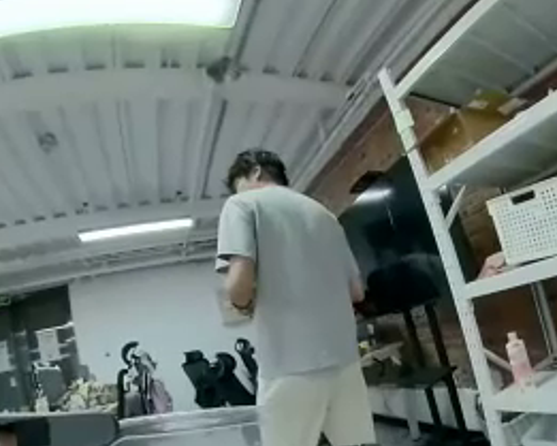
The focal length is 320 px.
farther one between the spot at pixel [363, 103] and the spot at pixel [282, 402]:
The spot at pixel [363, 103].
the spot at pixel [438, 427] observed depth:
1.45 m.
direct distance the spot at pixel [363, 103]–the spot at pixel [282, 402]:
2.08 m.
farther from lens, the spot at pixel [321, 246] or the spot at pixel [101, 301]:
The spot at pixel [101, 301].
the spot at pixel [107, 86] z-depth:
1.98 m.
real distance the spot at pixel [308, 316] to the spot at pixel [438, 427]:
1.30 m.
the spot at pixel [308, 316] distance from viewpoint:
0.95 m.
